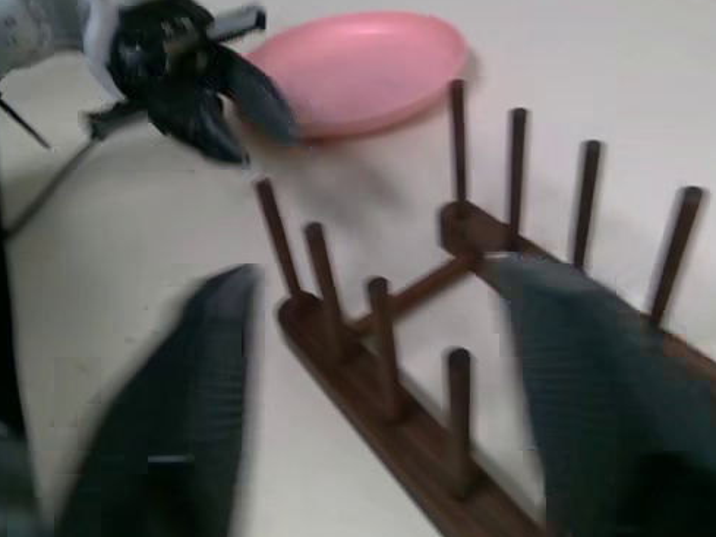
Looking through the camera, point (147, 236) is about 0.37 m away.
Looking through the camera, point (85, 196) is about 0.42 m away.
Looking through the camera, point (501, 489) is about 0.21 m away.
